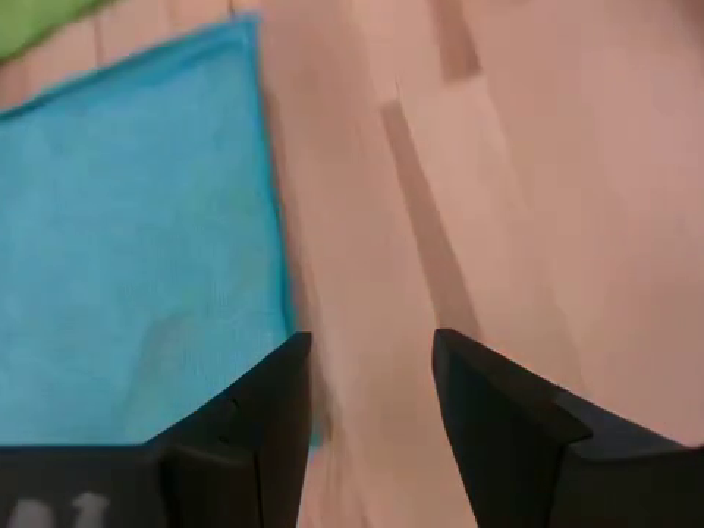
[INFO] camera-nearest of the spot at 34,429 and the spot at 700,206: spot at 700,206
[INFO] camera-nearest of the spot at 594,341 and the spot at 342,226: spot at 594,341
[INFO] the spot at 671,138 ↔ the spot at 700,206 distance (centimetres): 2.7
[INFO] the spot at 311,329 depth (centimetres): 18.8
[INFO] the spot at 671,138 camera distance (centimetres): 17.8
